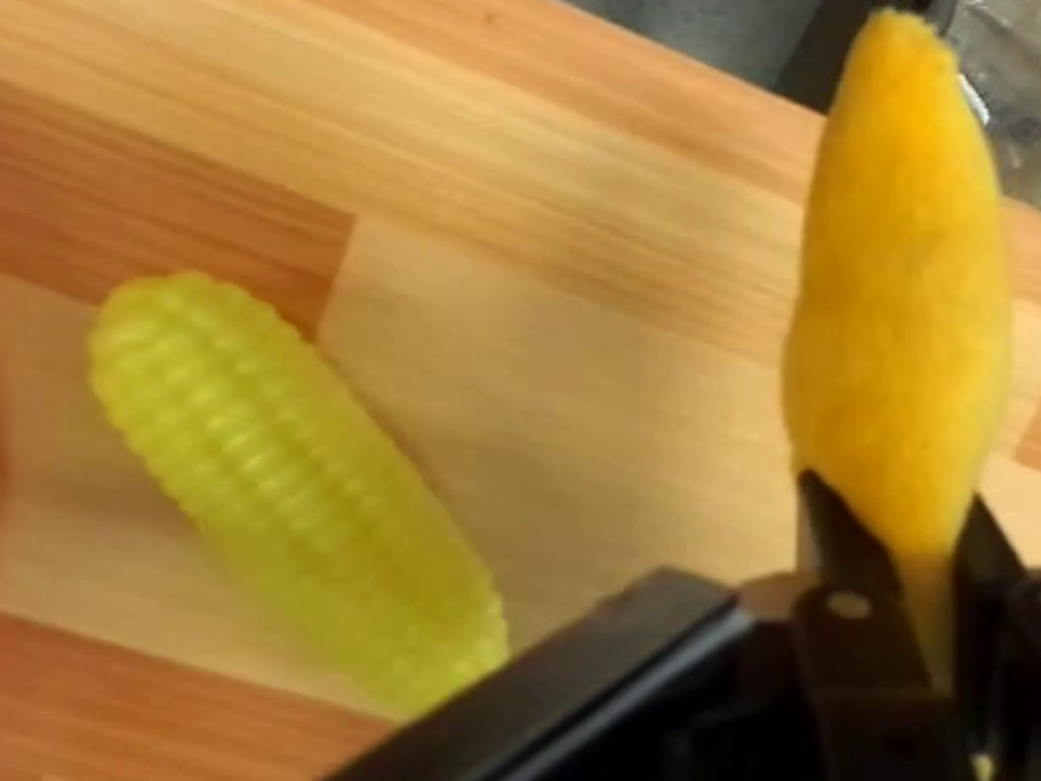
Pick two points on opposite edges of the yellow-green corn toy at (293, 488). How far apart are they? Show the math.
True span ≈ 3.4 cm
Edges: (216, 553), (376, 420)
Span in pixels = sqrt((376 - 216)^2 + (553 - 420)^2) = 208 px
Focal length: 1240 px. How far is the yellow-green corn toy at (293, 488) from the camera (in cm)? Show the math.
Depth = focal length * true span / span in pixels = 1240 * 3.4 / 208 = 20.3 cm
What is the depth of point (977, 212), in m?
0.153
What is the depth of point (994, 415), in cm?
15.3
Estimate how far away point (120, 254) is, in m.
0.215
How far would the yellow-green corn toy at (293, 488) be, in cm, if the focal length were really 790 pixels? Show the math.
Depth = focal length * true span / span in pixels = 790 * 3.4 / 208 = 12.9 cm
